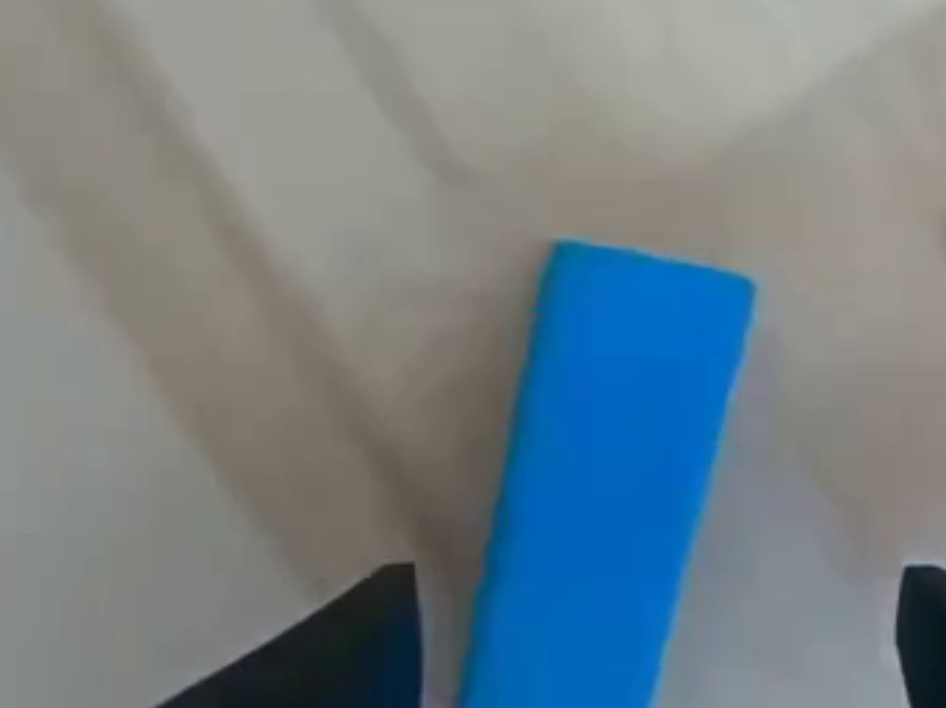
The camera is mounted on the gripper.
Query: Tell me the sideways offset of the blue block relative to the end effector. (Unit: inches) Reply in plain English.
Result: The side-to-side move that centers the gripper on the blue block is 0.3 inches to the left.
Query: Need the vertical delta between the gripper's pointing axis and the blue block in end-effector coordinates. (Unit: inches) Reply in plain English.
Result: According to the wrist camera, the blue block sits relative to the claw's center line at 0.5 inches up.
